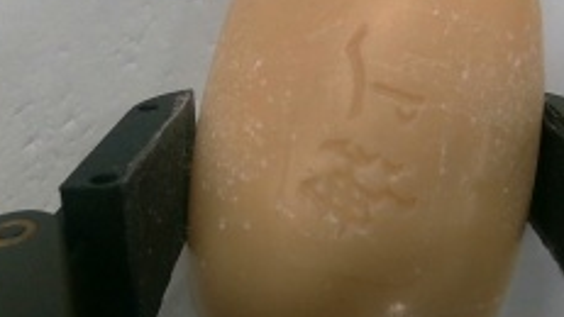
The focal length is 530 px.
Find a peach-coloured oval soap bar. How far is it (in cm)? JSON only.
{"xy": [369, 120], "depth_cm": 7.3}
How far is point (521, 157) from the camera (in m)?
0.08
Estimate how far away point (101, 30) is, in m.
0.11
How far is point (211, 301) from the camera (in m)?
0.08
